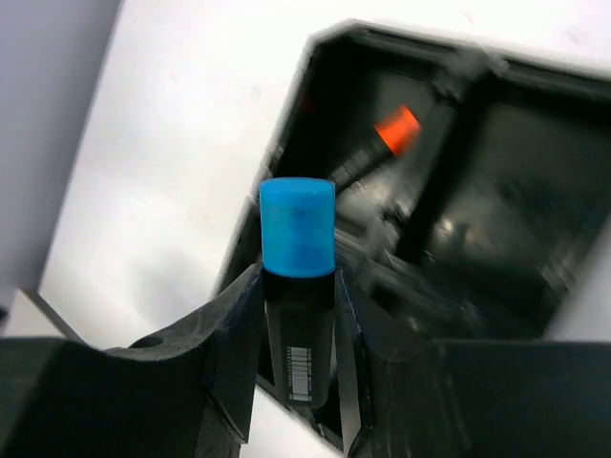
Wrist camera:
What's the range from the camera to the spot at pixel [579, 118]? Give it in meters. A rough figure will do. Looks like 0.26 m.
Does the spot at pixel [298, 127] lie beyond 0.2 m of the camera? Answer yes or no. Yes.
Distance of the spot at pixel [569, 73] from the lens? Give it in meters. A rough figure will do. Roughly 0.25 m.
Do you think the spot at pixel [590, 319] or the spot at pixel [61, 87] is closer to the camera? the spot at pixel [590, 319]
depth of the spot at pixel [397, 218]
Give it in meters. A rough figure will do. 0.26 m or so.
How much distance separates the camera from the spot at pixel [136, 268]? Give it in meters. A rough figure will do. 0.51 m.
